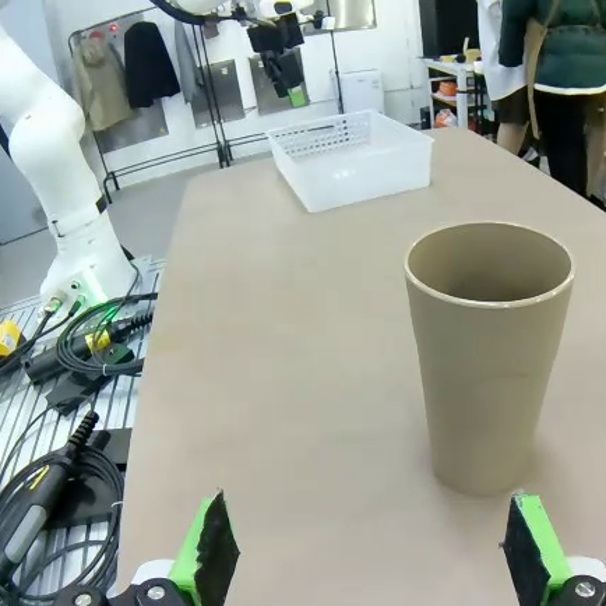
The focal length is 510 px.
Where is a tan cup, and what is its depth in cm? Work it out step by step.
Location: (490, 285)
Endpoints: (419, 359), (553, 359)
Size in the image = 553 − 419 = 134 px
Real size ≈ 7.0 cm
Distance = focal length × real size ÷ size in the image = 510 × 7.0 ÷ 134 = 26.6 cm
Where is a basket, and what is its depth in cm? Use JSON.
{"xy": [356, 161], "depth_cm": 66.8}
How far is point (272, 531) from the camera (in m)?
0.317
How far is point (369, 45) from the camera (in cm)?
354.0
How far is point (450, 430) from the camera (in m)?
0.285
